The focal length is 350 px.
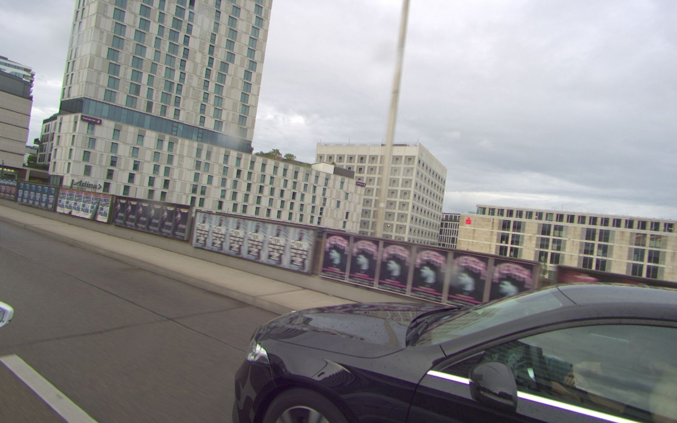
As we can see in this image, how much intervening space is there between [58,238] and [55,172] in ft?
292

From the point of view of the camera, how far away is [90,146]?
246 ft

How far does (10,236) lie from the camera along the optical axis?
29.9ft

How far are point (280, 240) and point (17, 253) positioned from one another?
540cm

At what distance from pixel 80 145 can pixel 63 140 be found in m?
7.95

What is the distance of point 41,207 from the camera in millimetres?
13678

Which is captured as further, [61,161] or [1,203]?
[61,161]

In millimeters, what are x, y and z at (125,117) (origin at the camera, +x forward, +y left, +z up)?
(78112, 48086, 22422)

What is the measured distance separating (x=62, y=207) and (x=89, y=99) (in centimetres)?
7941

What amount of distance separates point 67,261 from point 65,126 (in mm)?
92509

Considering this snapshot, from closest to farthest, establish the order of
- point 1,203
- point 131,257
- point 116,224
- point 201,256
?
point 131,257 → point 201,256 → point 116,224 → point 1,203

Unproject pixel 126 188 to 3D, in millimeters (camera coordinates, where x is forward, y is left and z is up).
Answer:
(79049, 48593, 7014)

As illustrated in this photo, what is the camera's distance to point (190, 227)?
9.07 metres

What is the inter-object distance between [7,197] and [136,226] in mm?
10589

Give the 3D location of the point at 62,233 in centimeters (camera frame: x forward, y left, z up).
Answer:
(1005, 803, -35)

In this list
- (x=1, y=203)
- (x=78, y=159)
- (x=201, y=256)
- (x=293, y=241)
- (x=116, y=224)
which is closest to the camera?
(x=293, y=241)

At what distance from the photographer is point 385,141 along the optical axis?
6857mm

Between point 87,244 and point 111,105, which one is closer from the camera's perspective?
point 87,244

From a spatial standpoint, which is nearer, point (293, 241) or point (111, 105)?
point (293, 241)

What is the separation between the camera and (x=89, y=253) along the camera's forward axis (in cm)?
829

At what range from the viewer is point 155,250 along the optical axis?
370 inches

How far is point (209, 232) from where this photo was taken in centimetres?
860

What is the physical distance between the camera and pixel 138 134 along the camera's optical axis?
7953 centimetres
